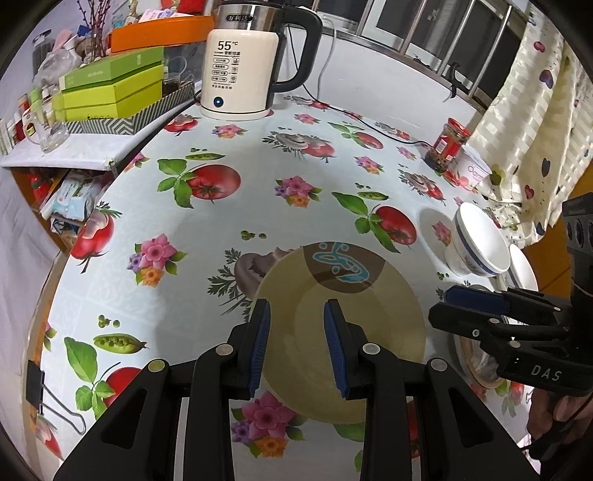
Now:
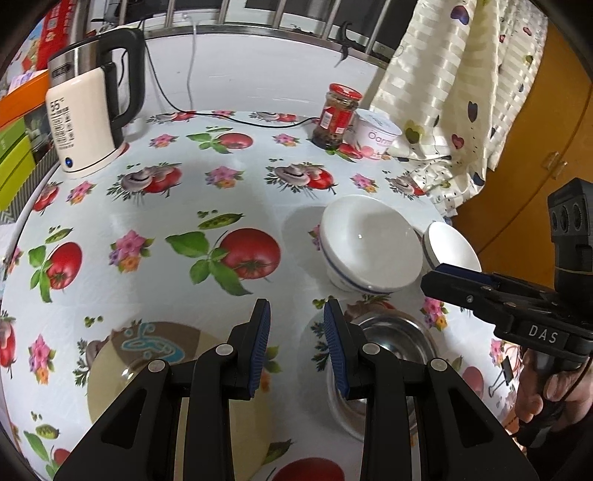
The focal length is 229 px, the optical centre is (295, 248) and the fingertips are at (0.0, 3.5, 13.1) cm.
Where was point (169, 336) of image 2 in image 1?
[358, 259]
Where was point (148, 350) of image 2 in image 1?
[338, 265]
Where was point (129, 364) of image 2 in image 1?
[314, 274]
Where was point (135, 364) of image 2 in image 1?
[321, 275]
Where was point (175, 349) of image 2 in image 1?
[362, 270]
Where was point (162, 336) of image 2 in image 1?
[353, 256]
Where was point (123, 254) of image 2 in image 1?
[291, 191]
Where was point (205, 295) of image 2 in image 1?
[368, 244]
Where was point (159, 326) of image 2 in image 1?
[352, 248]
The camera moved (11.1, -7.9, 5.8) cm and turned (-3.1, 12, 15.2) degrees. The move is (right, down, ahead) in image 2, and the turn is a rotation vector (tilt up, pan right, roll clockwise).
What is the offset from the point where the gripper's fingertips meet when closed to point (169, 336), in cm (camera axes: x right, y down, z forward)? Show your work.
In image 1: (358, 259)
Lens distortion: too large to triangulate
Depth by eye ≈ 14.6 cm
Right of the camera ≈ -9.6 cm
Down from the camera ≈ 6.7 cm
From the fingertips = (right, down, depth) - fingertips = (-9.6, 6.7, 14.6) - (0.0, 3.5, 13.1) = (-9.6, 3.2, 1.5) cm
If I closed now, would that point be between the fingertips? no
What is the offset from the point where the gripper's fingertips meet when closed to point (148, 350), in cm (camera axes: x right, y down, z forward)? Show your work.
In image 1: (338, 265)
Lens distortion: too large to triangulate
Depth by eye ≈ 13.7 cm
Right of the camera ≈ -11.3 cm
Down from the camera ≈ 7.9 cm
From the fingertips = (right, down, depth) - fingertips = (-11.3, 7.9, 13.7) - (0.0, 3.5, 13.1) = (-11.3, 4.4, 0.6) cm
If I closed now, would that point be between the fingertips? no
